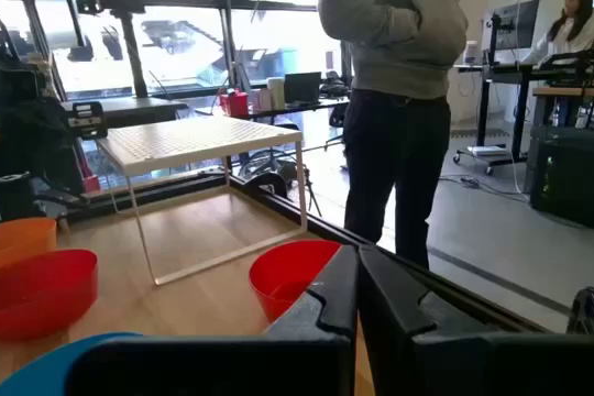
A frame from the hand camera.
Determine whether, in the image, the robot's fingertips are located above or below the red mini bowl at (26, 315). In the image, the robot's fingertips are above the red mini bowl at (26, 315).
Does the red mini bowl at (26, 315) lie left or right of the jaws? Left, no doubt.
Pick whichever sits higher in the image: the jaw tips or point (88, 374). In the image, the jaw tips appear higher than point (88, 374).
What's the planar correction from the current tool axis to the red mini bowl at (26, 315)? It's 29.8 centimeters to the left and 16.9 centimeters down in the gripper's frame.
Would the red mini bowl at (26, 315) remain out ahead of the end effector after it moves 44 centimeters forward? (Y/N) N
